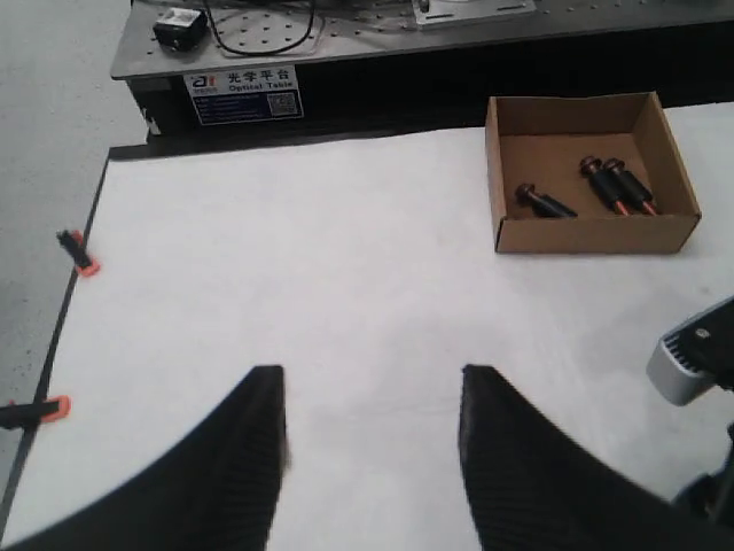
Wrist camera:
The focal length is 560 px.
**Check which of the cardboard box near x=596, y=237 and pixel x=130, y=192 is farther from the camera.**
Pixel x=130, y=192

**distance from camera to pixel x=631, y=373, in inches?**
About 16.8 inches

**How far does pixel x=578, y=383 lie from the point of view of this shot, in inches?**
About 16.7 inches

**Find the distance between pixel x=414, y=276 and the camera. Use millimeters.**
About 492 millimeters

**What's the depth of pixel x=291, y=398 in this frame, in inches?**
About 17.2 inches

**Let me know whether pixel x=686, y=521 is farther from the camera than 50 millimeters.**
Yep

